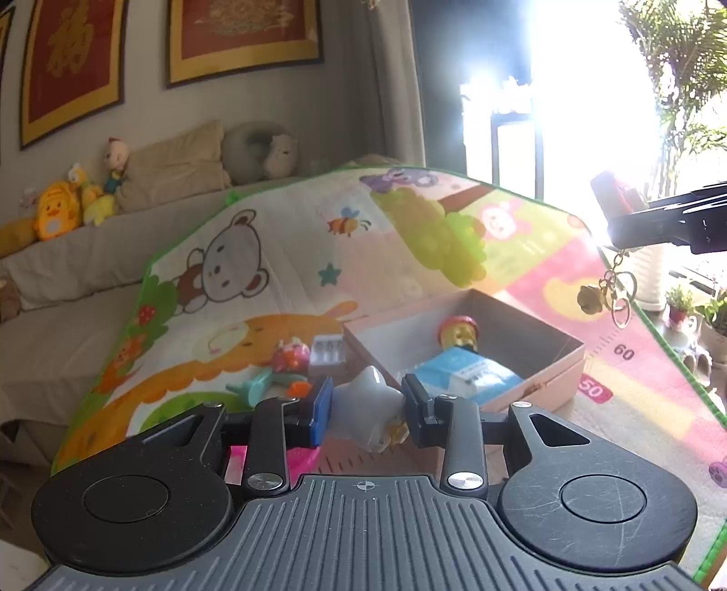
**Question:** Report the depth value at the spot at column 258, row 442.
a) 9.9 in
b) 2.9 in
c) 5.4 in
**Answer:** b) 2.9 in

**Question:** How far into the scene is the spot at column 510, row 105, counting from the camera?
a) 80.1 in
b) 165.2 in
c) 38.9 in
**Answer:** a) 80.1 in

**Question:** Estimate the camera's range to the spot at column 330, row 304.
a) 11.6 in
b) 2.6 in
c) 5.5 in
d) 24.4 in
**Answer:** d) 24.4 in

**Question:** Less than 8 in between the lens and the spot at column 522, row 337?
a) No
b) Yes
**Answer:** a) No

**Question:** How far into the scene is the spot at column 152, row 413, counting from the camera?
a) 13.8 in
b) 8.5 in
**Answer:** a) 13.8 in

**Question:** please estimate depth for the spot at column 538, row 274
a) 21.6 in
b) 13.3 in
**Answer:** a) 21.6 in

**Question:** Could you estimate how far the spot at column 517, row 155 is from the camera?
a) 469.4 in
b) 974.7 in
c) 226.0 in
d) 108.9 in
**Answer:** d) 108.9 in

